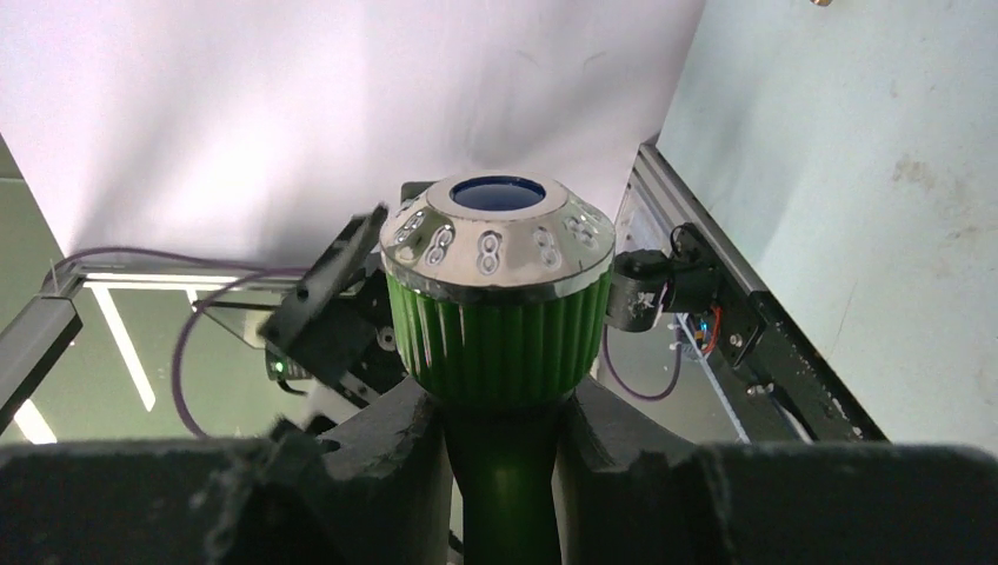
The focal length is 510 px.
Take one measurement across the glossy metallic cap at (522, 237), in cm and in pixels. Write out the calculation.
Real size ≈ 3.6 cm
Edges: (380, 237), (613, 237)
Size in the image = 613 − 380 = 233 px
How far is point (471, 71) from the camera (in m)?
0.720
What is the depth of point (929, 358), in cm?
35.7
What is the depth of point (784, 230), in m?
0.503
